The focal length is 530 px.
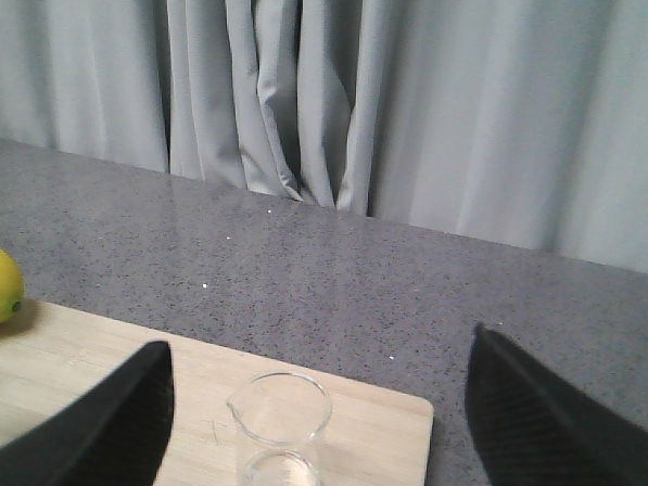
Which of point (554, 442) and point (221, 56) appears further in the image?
point (221, 56)

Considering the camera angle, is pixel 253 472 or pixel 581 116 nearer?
pixel 253 472

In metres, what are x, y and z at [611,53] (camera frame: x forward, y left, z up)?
(0.533, -0.289, 0.190)

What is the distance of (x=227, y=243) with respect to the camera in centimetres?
57.6

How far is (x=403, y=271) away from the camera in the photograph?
21.69 inches

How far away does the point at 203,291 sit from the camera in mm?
491

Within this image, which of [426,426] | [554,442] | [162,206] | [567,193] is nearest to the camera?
[554,442]

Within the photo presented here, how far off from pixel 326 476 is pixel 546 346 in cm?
24.7

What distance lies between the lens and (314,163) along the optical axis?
2.141ft

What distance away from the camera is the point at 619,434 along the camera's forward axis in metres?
0.076

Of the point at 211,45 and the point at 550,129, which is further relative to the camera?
the point at 211,45

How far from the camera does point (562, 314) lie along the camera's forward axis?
504mm

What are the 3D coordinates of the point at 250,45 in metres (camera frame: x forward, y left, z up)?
(0.608, 0.085, 0.228)

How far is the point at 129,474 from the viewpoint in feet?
0.300

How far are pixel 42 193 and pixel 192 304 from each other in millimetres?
314

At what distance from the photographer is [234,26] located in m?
0.601

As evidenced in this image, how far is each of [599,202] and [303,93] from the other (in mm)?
355

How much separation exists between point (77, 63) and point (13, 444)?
0.786 m

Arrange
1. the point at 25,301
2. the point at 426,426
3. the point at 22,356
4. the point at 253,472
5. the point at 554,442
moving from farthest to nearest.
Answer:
1. the point at 25,301
2. the point at 22,356
3. the point at 426,426
4. the point at 253,472
5. the point at 554,442

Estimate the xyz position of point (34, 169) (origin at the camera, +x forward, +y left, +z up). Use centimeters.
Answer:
(71.8, 38.9, 9.9)

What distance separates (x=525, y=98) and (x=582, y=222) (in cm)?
16.3

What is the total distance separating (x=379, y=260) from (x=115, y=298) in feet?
0.862

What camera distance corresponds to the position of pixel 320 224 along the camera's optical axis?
639 millimetres
